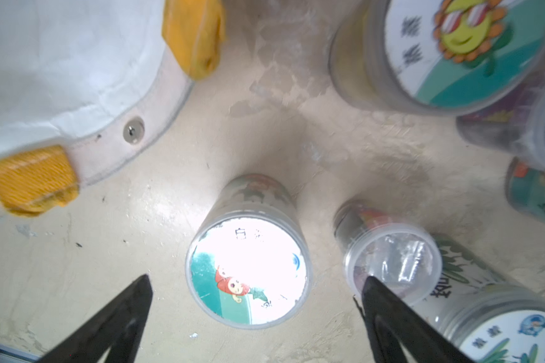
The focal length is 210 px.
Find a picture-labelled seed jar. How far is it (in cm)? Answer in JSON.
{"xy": [247, 261], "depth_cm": 13.8}
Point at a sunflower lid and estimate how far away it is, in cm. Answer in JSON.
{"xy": [468, 36], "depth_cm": 10.1}
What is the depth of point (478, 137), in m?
0.177
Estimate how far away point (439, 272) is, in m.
0.155
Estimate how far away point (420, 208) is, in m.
0.214
